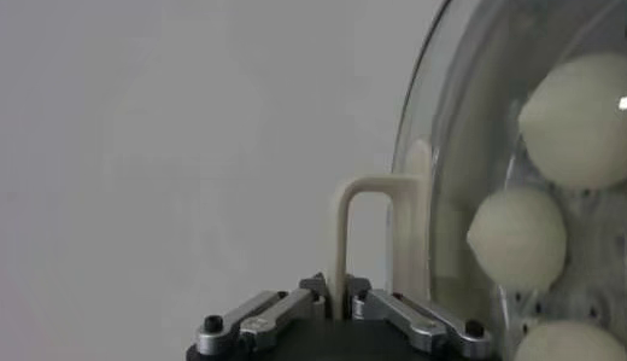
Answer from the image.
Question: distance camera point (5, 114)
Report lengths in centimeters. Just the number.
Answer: 53.4

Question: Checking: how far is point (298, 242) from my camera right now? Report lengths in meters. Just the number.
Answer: 0.533

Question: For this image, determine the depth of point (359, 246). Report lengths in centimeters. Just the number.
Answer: 53.8

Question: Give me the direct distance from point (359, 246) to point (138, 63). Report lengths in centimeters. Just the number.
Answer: 39.3

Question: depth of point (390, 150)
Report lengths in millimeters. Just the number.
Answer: 548

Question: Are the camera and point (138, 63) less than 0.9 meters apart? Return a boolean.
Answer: True

